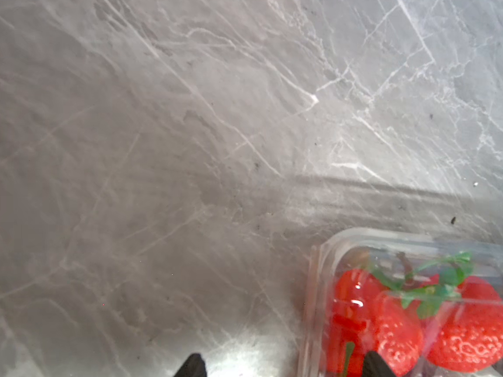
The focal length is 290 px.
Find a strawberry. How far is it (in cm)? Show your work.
Pixel: (473, 328)
Edges: (442, 305), (498, 360)
Size in pixels = √((498 - 442)² + (360 - 305)²) = 78 px
True size ≈ 3.4 cm
Depth = focal length × true size / size in pixels = 290 × 3.4 / 78 = 12.6 cm
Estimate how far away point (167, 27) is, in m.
0.12
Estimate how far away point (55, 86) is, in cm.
10.6
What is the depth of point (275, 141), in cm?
12.9
